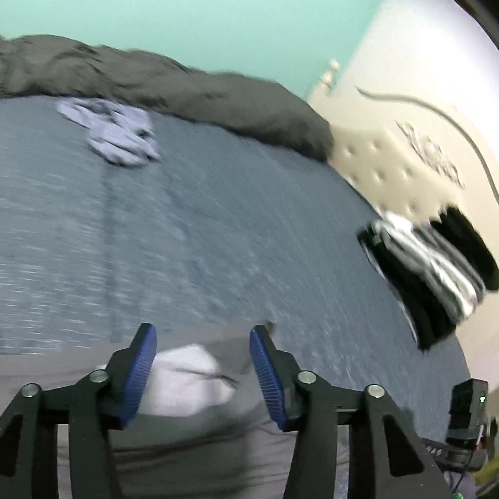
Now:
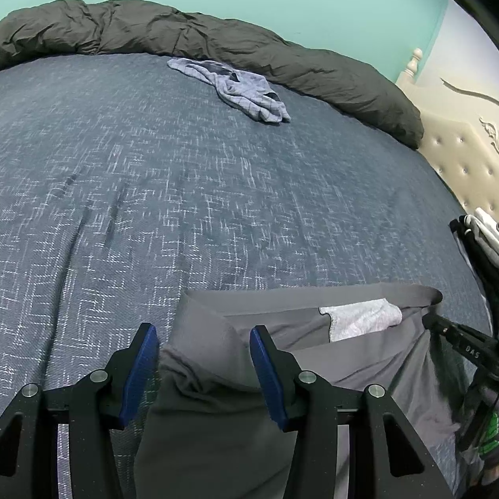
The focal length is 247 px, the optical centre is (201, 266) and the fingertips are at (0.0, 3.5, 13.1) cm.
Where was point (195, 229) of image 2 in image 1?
[6, 301]
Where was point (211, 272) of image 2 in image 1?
[15, 338]
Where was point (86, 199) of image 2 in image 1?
out of view
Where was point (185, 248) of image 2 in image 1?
out of view
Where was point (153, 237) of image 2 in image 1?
out of view
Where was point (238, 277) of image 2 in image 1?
[38, 341]
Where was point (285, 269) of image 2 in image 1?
[83, 331]
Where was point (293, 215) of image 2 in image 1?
[106, 273]
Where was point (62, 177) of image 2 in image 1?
out of view
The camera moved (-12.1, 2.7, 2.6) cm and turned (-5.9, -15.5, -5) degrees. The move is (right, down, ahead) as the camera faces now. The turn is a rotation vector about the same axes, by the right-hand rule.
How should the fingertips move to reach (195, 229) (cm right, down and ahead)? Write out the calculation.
In image 1: (6, 301)
Lens distortion: too large to triangulate
Depth ≈ 19.1 cm
Right of the camera = (x - centre x) × depth / focal length = (195 - 201) × 19.1 / 247 = -0.5 cm
Down from the camera = (y - centre y) × depth / focal length = (229 - 266) × 19.1 / 247 = -2.9 cm
Offset = (right, down, depth) - fingertips = (-0.5, -2.9, 19.1) - (0.0, 3.5, 13.1) = (-0.5, -6.4, 6.0) cm
Would the fingertips close on that exact spot? no
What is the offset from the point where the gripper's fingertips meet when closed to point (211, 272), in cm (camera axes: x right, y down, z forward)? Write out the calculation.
In image 1: (15, 338)
Lens distortion: too large to triangulate
Depth ≈ 17.5 cm
Right of the camera = (x - centre x) × depth / focal length = (211 - 201) × 17.5 / 247 = 0.7 cm
Down from the camera = (y - centre y) × depth / focal length = (272 - 266) × 17.5 / 247 = 0.4 cm
Offset = (right, down, depth) - fingertips = (0.7, 0.4, 17.5) - (0.0, 3.5, 13.1) = (0.7, -3.1, 4.4) cm
Would the fingertips close on that exact spot? no
